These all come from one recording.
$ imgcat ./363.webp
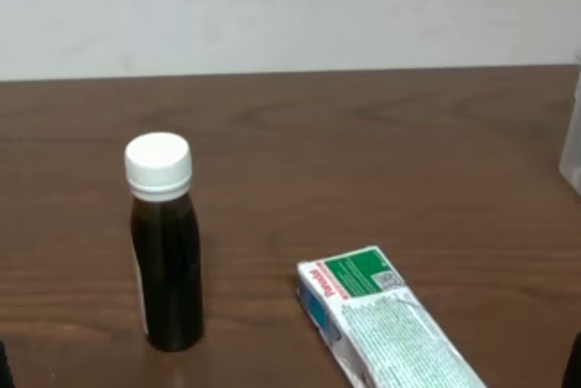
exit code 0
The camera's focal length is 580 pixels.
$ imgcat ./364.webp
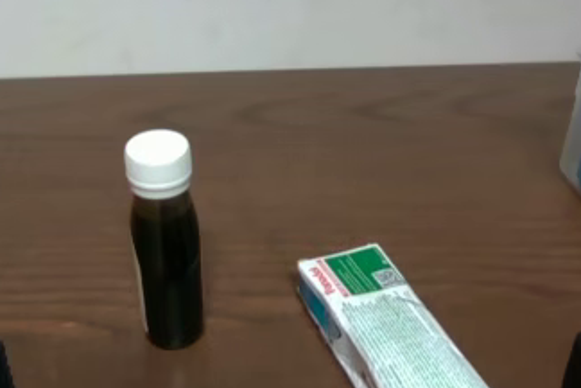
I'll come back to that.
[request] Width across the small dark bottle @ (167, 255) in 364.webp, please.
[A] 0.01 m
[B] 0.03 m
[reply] B
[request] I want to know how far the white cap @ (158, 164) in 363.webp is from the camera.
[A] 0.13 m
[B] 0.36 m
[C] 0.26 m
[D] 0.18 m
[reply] C
